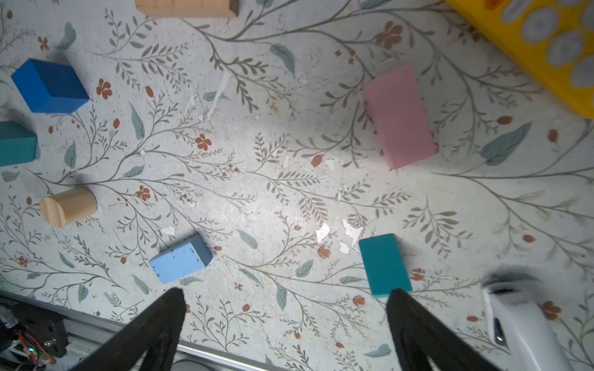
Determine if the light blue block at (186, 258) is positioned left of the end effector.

yep

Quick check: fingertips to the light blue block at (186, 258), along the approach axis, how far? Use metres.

0.090

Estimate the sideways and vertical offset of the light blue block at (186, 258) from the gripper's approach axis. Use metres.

left 0.096, then down 0.068

